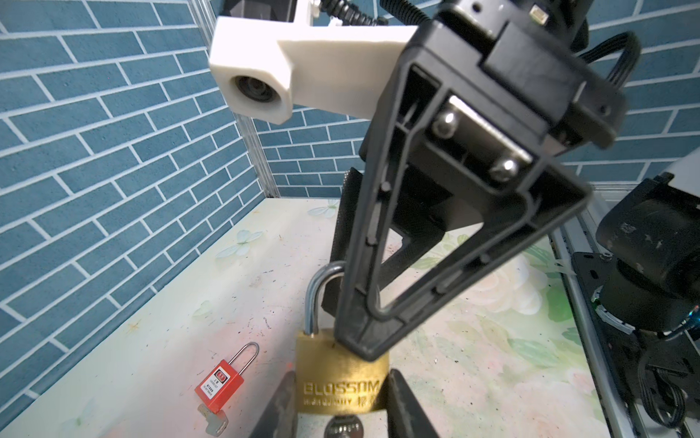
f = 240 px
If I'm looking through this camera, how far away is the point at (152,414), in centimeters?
32.6 centimeters or so.
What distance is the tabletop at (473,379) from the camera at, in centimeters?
Roughly 27.7 centimeters from the viewpoint.
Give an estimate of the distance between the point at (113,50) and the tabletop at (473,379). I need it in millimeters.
Best guess: 764 millimeters.
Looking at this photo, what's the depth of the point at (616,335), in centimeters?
27.3 centimeters, roughly.
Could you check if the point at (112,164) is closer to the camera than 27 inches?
yes
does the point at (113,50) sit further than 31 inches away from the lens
no
